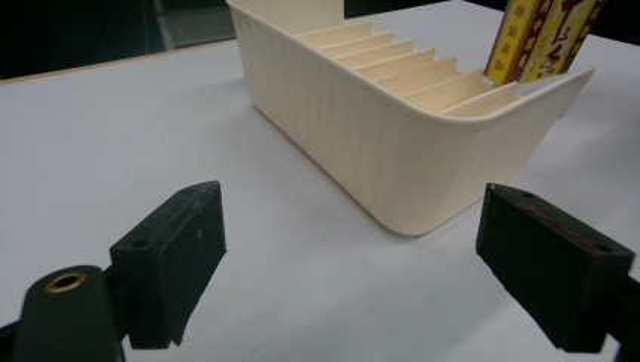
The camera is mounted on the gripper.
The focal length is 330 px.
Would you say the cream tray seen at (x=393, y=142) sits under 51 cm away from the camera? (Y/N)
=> Y.
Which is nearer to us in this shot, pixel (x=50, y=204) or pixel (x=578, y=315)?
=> Pixel (x=578, y=315).
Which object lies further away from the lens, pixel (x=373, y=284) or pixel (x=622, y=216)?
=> Pixel (x=622, y=216).
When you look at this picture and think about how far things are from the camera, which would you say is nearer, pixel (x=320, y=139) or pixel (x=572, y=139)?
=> Pixel (x=320, y=139).
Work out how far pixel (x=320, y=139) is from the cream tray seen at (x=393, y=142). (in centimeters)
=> 8.9 cm.
